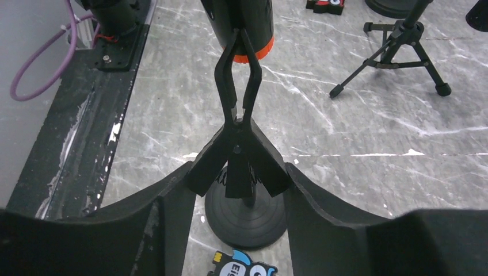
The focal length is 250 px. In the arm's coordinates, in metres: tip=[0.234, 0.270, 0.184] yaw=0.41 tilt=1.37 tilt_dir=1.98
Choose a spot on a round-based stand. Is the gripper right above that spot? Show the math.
Round-based stand: at (248, 224)
Going straight down, the gripper lands at: (238, 168)
Error right in the image ≈ 0.002 m
Error up in the image ≈ -0.006 m
Image right, in the arm's axes = (cos(yaw), sin(yaw)) = (cos(0.41), sin(0.41)) = (0.917, 0.399)
Image up, in the arm's axes = (-sin(yaw), cos(yaw)) = (-0.399, 0.917)
Move = error right × image right + error up × image up = 0.002 × (0.917, 0.399) + (-0.006) × (-0.399, 0.917) = (0.004, -0.005) m
New position = tip + move = (0.234, 0.270) + (0.004, -0.005) = (0.238, 0.265) m
Distance to move = √(0.004² + (-0.005)²) = 0.006 m
Lined up (within 0.02 m)? 0.006 < 0.02, so yes
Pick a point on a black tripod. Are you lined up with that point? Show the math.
Black tripod: at (407, 29)
Going straight down, the gripper lands at: (238, 168)
Error right in the image ≈ 0.216 m
Error up in the image ≈ 0.228 m
Image right, in the arm's axes = (cos(yaw), sin(yaw)) = (cos(0.41), sin(0.41)) = (0.917, 0.399)
Image up, in the arm's axes = (-sin(yaw), cos(yaw)) = (-0.399, 0.917)
Move = error right × image right + error up × image up = 0.216 × (0.917, 0.399) + 0.228 × (-0.399, 0.917) = (0.107, 0.295) m
New position = tip + move = (0.234, 0.270) + (0.107, 0.295) = (0.341, 0.565) m
Distance to move = √(0.107² + 0.295²) = 0.314 m
Lined up (within 0.02 m)? 0.314 ≥ 0.02, so no
